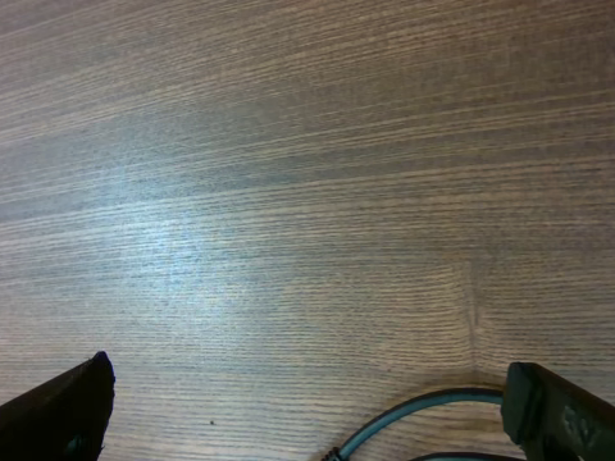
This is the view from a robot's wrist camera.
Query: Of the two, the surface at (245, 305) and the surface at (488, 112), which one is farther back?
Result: the surface at (245, 305)
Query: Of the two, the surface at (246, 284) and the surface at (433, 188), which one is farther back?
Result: the surface at (246, 284)
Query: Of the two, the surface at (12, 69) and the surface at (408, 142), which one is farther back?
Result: the surface at (12, 69)
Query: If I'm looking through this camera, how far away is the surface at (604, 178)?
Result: 6.9 inches
